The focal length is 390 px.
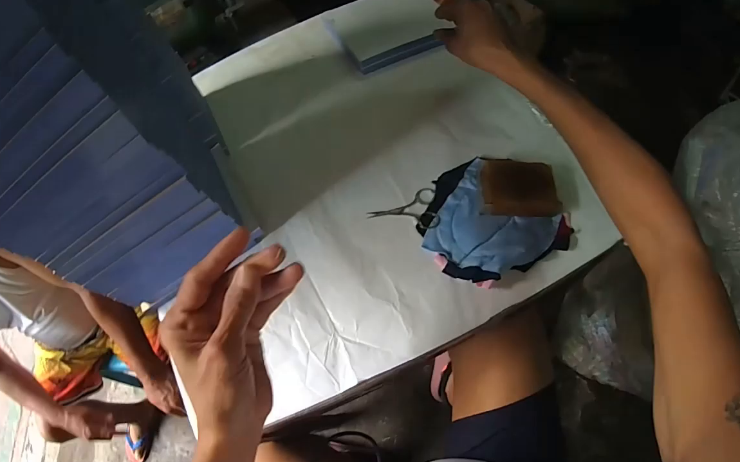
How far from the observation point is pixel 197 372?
223 mm

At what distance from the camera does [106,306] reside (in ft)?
1.97

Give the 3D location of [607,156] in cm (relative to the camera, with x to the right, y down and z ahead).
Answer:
(22.2, -7.4, 31.5)

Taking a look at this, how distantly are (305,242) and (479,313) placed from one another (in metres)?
0.22

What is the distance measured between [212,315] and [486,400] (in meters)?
0.38

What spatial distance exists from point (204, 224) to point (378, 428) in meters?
0.90

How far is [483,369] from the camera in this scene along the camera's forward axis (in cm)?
47.5

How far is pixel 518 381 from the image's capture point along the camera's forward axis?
456 millimetres

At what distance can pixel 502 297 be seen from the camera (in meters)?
0.41

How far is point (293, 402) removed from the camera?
391mm

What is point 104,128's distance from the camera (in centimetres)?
22.5

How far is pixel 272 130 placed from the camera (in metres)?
0.54

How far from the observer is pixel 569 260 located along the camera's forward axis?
0.41m

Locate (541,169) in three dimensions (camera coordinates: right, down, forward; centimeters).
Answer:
(20.4, -7.6, 43.4)

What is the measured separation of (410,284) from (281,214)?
0.18 metres

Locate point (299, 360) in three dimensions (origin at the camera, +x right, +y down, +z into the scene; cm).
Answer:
(-7.6, 14.1, 40.9)

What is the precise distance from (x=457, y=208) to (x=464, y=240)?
41 millimetres

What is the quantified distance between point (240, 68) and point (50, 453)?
2.45 meters
